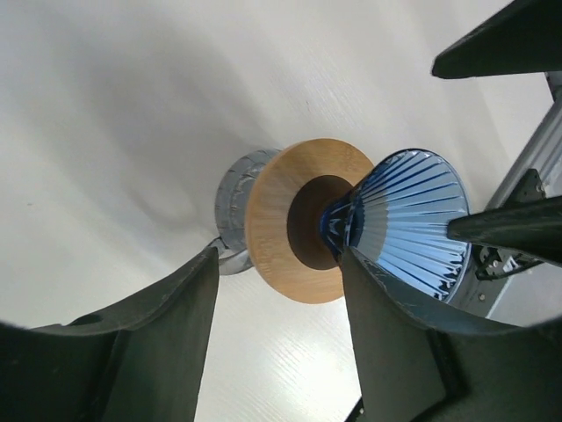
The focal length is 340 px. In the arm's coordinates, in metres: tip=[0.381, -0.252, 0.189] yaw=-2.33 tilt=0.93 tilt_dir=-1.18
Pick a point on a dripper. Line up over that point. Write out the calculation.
Dripper: at (413, 221)
Going straight down, the gripper lands at: (188, 224)
Error right in the picture ≈ 0.113 m
Error up in the picture ≈ 0.008 m
Picture right, in the arm's axes = (cos(yaw), sin(yaw)) = (cos(-2.33), sin(-2.33)) = (-0.688, -0.725)
Picture up, in the arm's axes = (-sin(yaw), cos(yaw)) = (0.725, -0.688)
Move = error right × picture right + error up × picture up = 0.113 × (-0.688, -0.725) + 0.008 × (0.725, -0.688) = (-0.072, -0.087) m
Goal = tip + move = (0.381, -0.252) + (-0.072, -0.087) = (0.309, -0.339) m
Distance to move = √((-0.072)² + (-0.087)²) = 0.113 m
Already lined up (within 0.02 m)? 0.113 ≥ 0.02, so no
